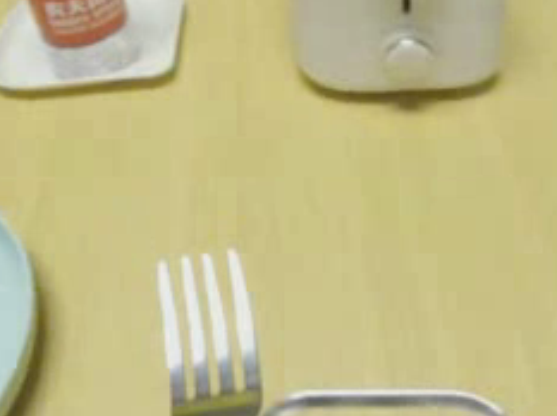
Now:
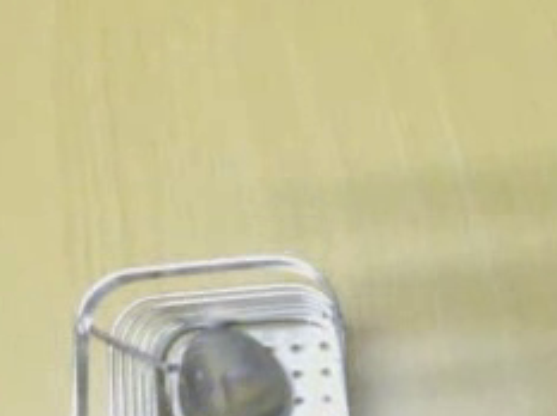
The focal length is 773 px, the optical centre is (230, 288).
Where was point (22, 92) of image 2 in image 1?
[155, 248]
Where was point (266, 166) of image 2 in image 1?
[391, 346]
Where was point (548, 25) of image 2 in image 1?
out of view
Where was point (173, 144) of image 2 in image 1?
[302, 316]
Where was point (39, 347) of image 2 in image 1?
out of view
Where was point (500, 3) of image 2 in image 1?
out of view
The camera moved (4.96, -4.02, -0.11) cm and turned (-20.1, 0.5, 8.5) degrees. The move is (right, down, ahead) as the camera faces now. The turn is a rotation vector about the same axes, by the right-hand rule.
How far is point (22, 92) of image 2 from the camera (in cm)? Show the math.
Same point in image 1: (155, 248)
Lens distortion: too large to triangulate
Depth by eye ≈ 37.5 cm
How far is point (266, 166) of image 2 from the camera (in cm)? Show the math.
Same point in image 1: (391, 346)
Lens distortion: too large to triangulate
Depth by eye ≈ 33.9 cm
